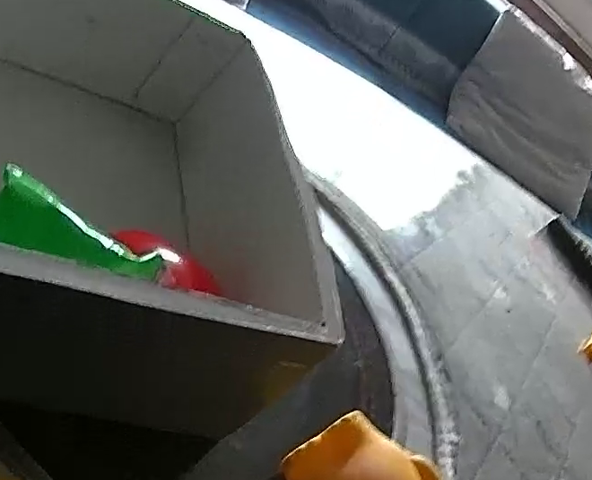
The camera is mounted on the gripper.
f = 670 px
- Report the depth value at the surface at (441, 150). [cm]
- 63 centimetres from the camera.
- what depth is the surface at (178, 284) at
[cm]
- The camera is 23 centimetres from the surface at (178, 284).
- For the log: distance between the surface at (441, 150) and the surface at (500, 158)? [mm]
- They're about 1476 millimetres apart.
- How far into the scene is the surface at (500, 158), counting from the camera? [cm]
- 201 centimetres from the camera.
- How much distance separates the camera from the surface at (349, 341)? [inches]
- It's about 13 inches away.
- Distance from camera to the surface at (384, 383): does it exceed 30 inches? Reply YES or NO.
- NO
